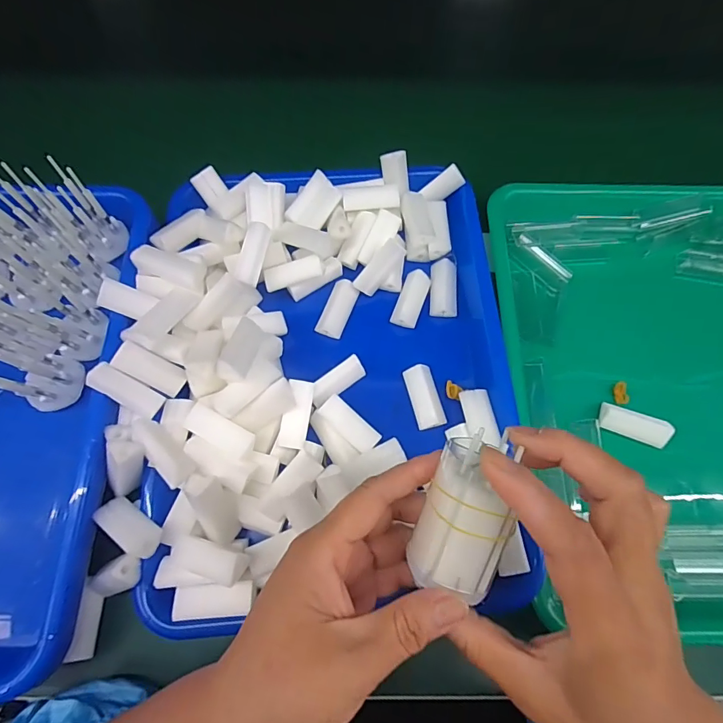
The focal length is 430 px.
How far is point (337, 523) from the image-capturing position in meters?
0.19

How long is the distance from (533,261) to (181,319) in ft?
0.90

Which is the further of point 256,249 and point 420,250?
point 420,250

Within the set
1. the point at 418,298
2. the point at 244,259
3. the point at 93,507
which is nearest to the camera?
the point at 93,507

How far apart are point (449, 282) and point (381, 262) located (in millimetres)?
58

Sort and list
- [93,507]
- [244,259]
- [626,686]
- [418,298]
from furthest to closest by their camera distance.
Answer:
[418,298] > [244,259] > [93,507] > [626,686]

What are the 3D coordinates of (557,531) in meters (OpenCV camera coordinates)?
(0.068, 0.059, 0.151)

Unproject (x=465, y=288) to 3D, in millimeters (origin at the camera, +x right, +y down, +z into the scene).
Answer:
(84, -59, 349)

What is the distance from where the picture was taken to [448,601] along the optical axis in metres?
0.18

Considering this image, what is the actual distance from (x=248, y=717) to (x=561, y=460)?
0.513 feet

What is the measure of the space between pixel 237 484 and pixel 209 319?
0.12 metres

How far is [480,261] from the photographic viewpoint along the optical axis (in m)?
0.34

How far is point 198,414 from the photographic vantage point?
0.28 m

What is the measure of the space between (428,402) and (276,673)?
189 mm

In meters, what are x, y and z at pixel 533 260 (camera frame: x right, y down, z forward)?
(0.141, -0.083, 0.356)

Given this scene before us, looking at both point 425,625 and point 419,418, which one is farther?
point 419,418

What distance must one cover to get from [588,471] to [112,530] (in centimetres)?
26.3

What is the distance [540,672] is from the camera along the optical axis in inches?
6.78

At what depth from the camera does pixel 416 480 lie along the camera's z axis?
0.20 m

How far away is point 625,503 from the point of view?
16.0 cm

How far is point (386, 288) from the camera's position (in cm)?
34.7

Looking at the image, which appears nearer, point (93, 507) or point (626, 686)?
point (626, 686)

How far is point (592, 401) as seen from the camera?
0.33 m
